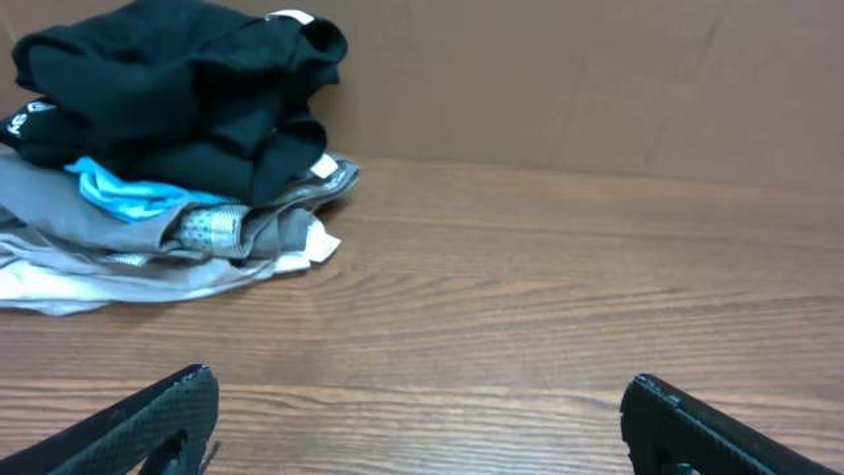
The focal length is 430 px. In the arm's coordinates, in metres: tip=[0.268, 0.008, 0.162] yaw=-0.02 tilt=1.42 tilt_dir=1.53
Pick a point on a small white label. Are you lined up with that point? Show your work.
Small white label: pixel (323, 166)
Going straight down, the gripper lands: below the picture
Error right in the picture: about -0.082 m
Error up in the picture: about 0.300 m
Picture right, in the arm's axes = (cos(yaw), sin(yaw)) = (cos(-0.02), sin(-0.02)) = (1.000, -0.020)
Picture up, in the arm's axes = (-sin(yaw), cos(yaw)) = (0.020, 1.000)
Move = error right * picture right + error up * picture up = -0.082 * (1.000, -0.020) + 0.300 * (0.020, 1.000) = (-0.076, 0.302) m
New position = tip + move = (0.268, 0.008) + (-0.076, 0.302) = (0.192, 0.310) m
Length of the move = sqrt((-0.076)^2 + 0.302^2) = 0.311 m
Lined up (within 0.02 m)? 0.311 >= 0.02, so no
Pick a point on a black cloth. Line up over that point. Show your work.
Black cloth: pixel (180, 79)
Going straight down, the gripper lands: below the picture
Error right in the picture: about -0.161 m
Error up in the picture: about 0.230 m
Picture right, in the arm's axes = (cos(yaw), sin(yaw)) = (cos(-0.02), sin(-0.02)) = (1.000, -0.020)
Picture up, in the arm's axes = (-sin(yaw), cos(yaw)) = (0.020, 1.000)
Move = error right * picture right + error up * picture up = -0.161 * (1.000, -0.020) + 0.230 * (0.020, 1.000) = (-0.156, 0.233) m
New position = tip + move = (0.268, 0.008) + (-0.156, 0.233) = (0.112, 0.241) m
Length of the move = sqrt((-0.156)^2 + 0.233^2) = 0.280 m
Lined up before moving (within 0.02 m)? 0.280 >= 0.02, so no
